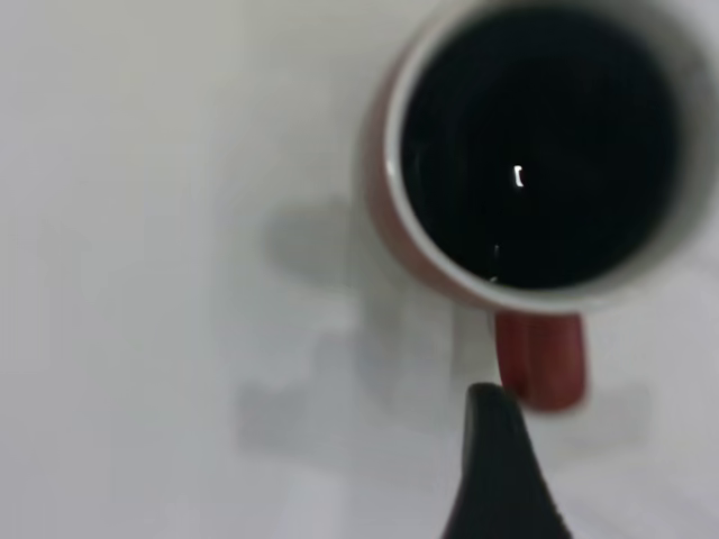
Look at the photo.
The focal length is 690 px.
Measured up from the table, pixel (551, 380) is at 5.0 centimeters.
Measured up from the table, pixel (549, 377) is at 5.0 centimeters.
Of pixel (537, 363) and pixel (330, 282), pixel (330, 282) is lower.
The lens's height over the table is 26.7 centimeters.
